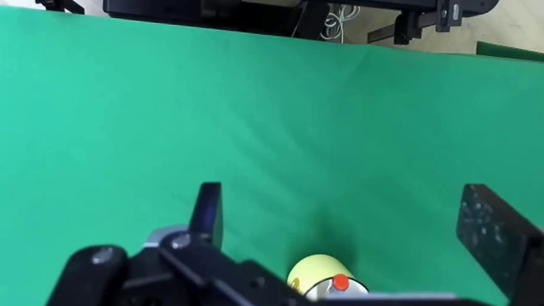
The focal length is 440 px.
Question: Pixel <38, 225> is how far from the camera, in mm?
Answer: 524

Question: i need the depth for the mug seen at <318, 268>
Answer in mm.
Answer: 546

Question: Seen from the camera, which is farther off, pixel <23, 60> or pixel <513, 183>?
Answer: pixel <513, 183>

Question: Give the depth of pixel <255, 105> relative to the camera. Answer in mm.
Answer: 546

